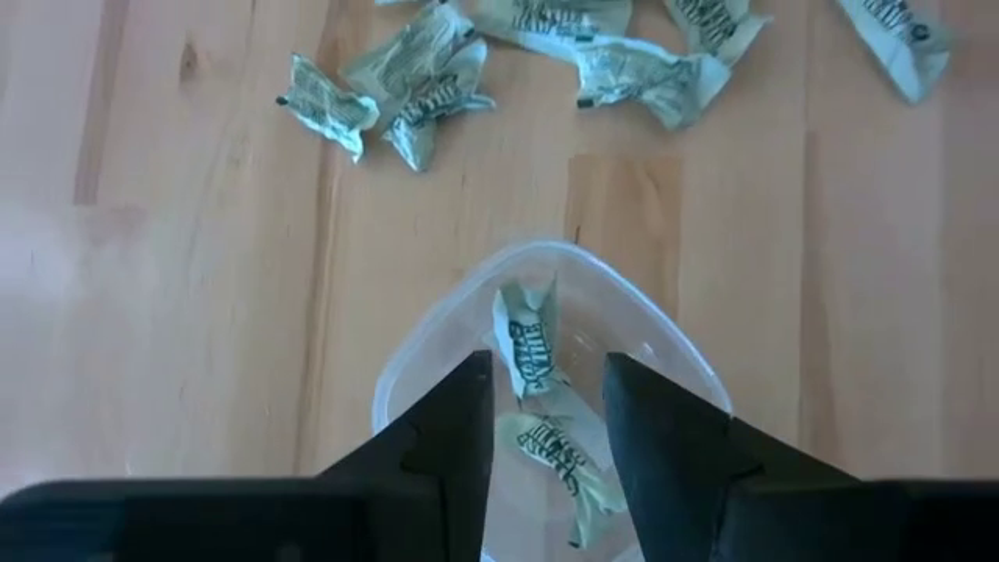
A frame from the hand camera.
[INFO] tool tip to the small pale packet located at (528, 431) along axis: 5.8 cm
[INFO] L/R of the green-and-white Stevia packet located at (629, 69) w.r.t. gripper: right
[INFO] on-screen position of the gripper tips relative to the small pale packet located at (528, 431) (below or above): above
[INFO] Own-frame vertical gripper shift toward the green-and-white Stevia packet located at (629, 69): up
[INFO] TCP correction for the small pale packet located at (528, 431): 0.2 cm left, 5.7 cm down
